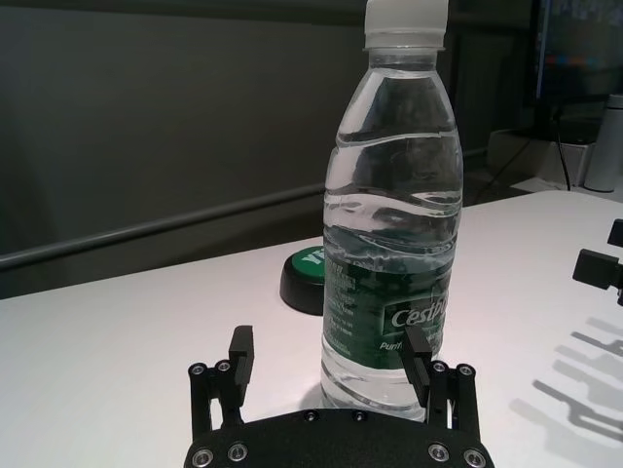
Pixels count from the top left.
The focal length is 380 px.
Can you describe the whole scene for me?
A clear plastic water bottle with a green label and a white cap stands on a white table, in front of a black gripper. Behind the bottle is a round black object with a green top, and part of another black device shows at the right edge. The background is a dark grey panel, with a screen at the upper right.
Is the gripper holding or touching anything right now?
The gripper doesn't appear to be holding anything; its fingers are apart in front of the bottle.
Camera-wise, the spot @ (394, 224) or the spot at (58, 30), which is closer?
spot @ (394, 224)
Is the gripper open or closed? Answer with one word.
Open
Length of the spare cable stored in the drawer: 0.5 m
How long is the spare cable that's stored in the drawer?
The spare cable in the drawer is 0.5 m long.
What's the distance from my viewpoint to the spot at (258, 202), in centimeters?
79.5
